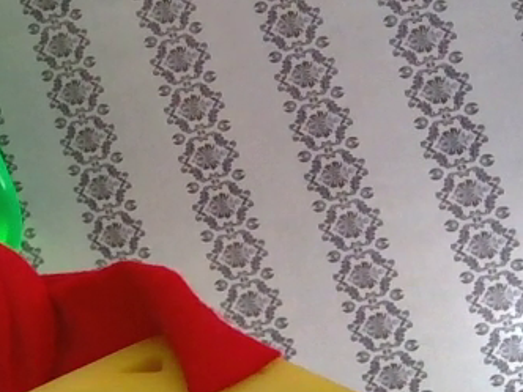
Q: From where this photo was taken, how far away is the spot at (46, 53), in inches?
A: Roughly 28.2 inches.
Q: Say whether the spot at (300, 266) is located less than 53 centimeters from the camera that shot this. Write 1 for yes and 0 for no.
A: 0
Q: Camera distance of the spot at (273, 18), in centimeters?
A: Roughly 70.3 centimeters.
